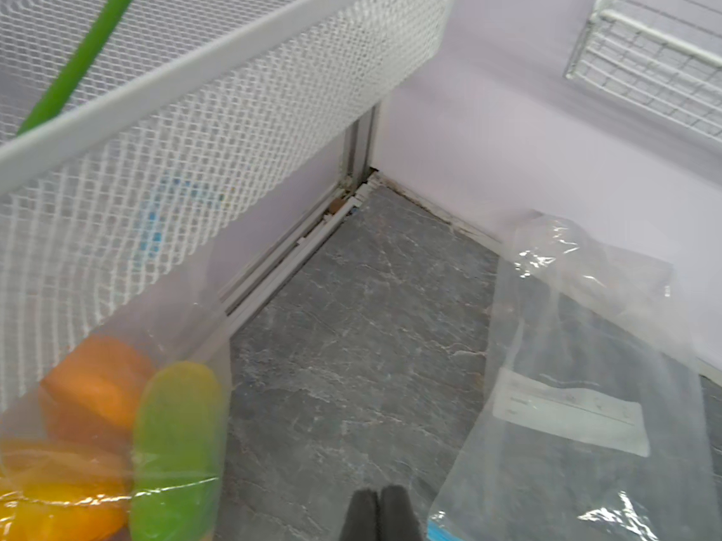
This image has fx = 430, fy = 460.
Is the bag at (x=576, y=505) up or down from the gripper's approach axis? down
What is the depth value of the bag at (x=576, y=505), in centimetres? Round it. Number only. 37
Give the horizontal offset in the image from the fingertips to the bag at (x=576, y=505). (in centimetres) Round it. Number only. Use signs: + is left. -18
